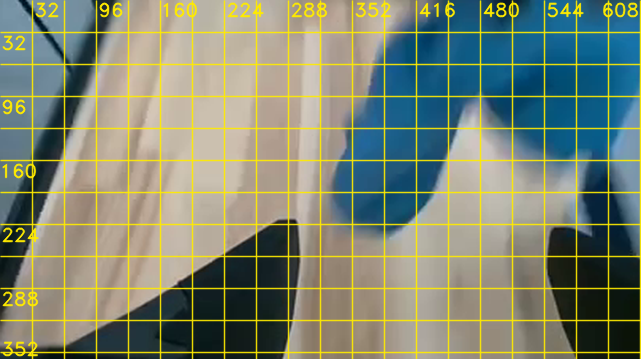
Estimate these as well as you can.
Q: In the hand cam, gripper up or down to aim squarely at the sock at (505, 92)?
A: Up
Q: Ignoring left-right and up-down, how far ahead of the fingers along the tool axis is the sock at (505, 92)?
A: Around 9.4 cm
